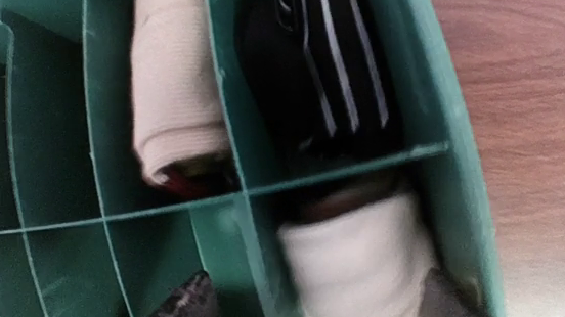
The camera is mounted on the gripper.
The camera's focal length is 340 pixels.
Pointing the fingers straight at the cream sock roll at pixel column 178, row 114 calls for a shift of two inches to the left and two inches up.
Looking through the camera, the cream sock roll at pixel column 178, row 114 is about four inches away.
